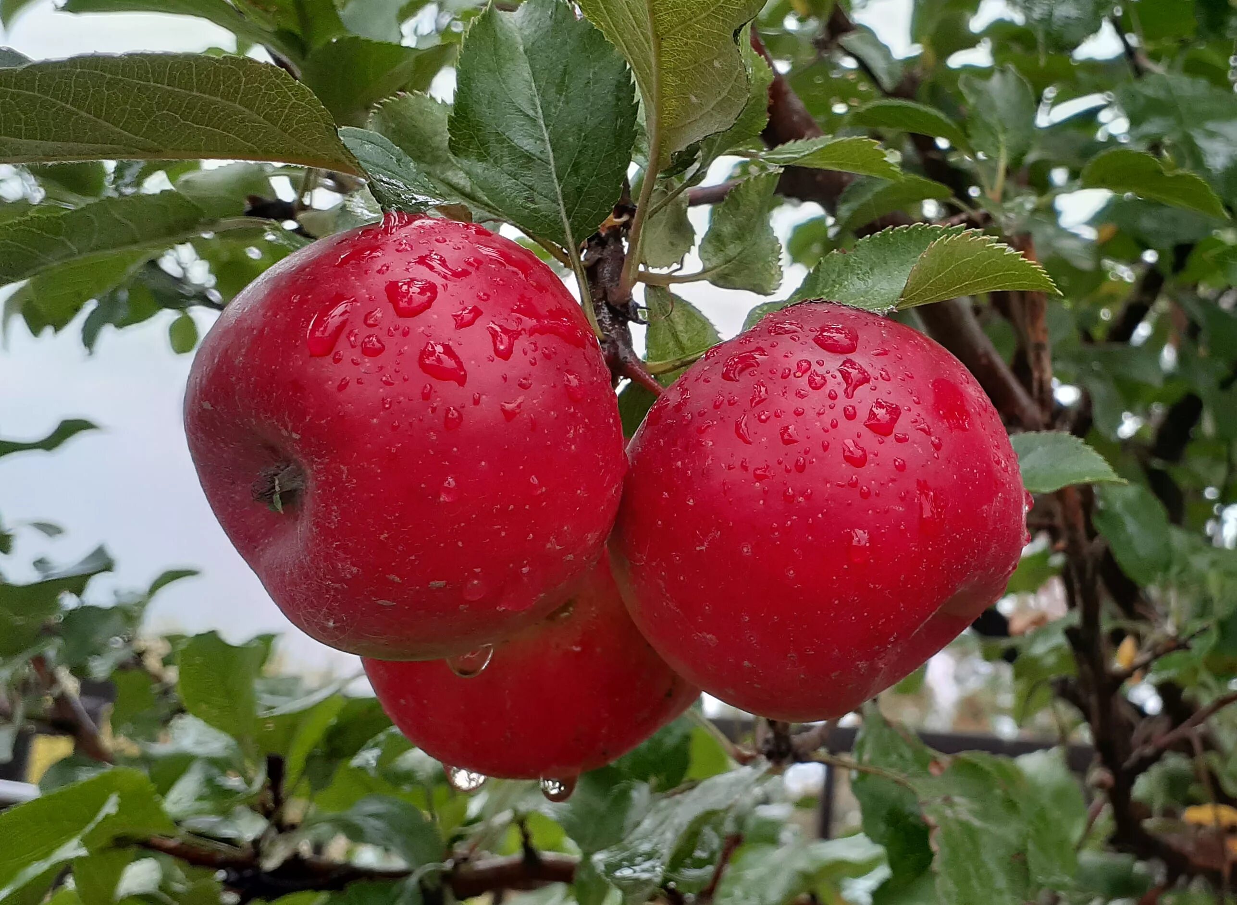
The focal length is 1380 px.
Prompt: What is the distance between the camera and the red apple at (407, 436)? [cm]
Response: The red apple at (407, 436) lies at roughly 22.5 cm from the camera.

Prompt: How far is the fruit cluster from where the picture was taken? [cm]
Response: The z-distance from the camera to the fruit cluster is 23.2 cm.

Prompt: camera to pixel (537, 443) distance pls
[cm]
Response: The image puts pixel (537, 443) at a depth of 23.2 cm.

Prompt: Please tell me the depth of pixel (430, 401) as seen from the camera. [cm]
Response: The depth of pixel (430, 401) is 22.6 cm.

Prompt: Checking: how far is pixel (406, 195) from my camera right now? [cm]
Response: Pixel (406, 195) lies at roughly 24.7 cm from the camera.

